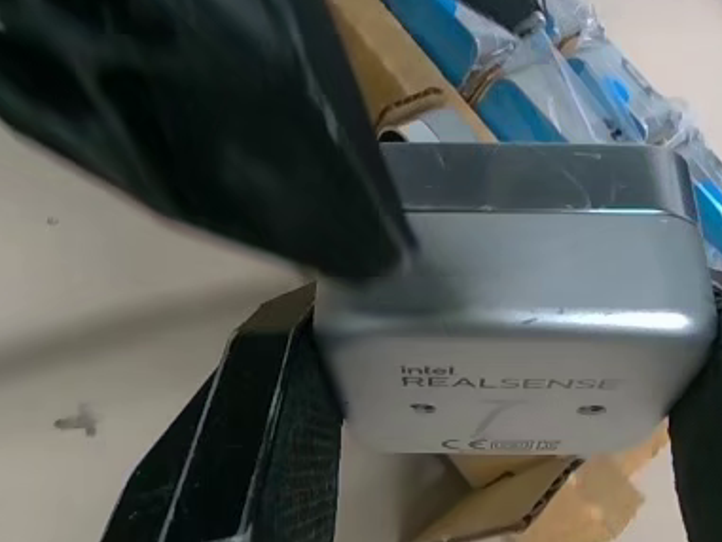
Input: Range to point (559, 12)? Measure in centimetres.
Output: 25.7 centimeters
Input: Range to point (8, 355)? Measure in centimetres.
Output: 17.1 centimeters
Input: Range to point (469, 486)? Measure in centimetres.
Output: 19.5 centimeters
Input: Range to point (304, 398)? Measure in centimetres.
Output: 7.8 centimeters
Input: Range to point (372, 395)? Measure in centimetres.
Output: 8.9 centimeters
